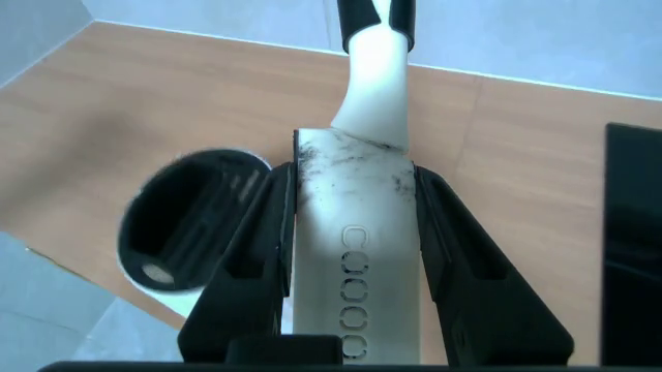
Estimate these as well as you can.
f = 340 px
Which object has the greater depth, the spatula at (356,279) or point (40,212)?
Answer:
Point (40,212)
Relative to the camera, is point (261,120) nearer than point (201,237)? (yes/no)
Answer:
No
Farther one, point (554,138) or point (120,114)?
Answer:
Point (120,114)
